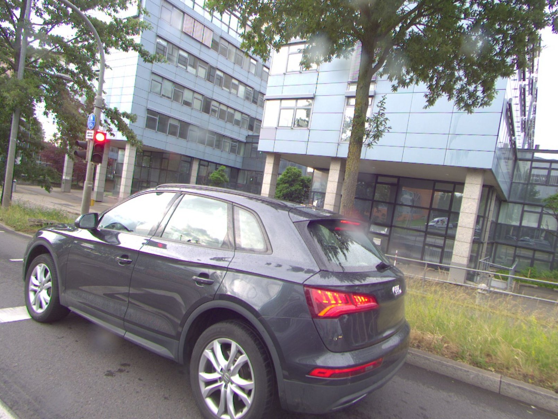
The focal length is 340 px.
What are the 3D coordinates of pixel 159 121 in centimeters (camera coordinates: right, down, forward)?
(-1347, -957, 4031)

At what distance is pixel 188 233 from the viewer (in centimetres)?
343

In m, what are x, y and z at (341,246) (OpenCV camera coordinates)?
(0.60, 0.34, 3.28)

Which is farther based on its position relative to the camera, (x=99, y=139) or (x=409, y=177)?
(x=409, y=177)

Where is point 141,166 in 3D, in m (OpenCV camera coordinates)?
(-16.48, -4.91, 42.72)

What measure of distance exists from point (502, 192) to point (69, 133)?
81.6 feet

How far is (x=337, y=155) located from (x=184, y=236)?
17109 mm

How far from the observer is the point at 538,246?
25531 mm

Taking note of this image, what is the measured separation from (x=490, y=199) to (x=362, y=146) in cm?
1915

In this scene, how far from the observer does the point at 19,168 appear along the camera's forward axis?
14801 mm

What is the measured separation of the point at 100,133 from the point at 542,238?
30077 mm

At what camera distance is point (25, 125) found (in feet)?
58.8

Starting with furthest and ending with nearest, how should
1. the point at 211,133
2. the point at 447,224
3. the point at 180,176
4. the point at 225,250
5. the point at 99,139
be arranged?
1. the point at 211,133
2. the point at 180,176
3. the point at 447,224
4. the point at 99,139
5. the point at 225,250

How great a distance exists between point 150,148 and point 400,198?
86.0 ft

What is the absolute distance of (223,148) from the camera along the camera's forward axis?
42.3 metres

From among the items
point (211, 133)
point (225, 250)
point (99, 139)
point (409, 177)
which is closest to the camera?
point (225, 250)

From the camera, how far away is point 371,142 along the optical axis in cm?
617

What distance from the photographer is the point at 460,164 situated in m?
15.6

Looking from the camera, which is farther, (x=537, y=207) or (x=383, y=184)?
(x=537, y=207)

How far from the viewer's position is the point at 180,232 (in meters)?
3.31

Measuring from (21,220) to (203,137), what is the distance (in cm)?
2894

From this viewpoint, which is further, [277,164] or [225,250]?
[277,164]

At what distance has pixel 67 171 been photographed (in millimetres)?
41346
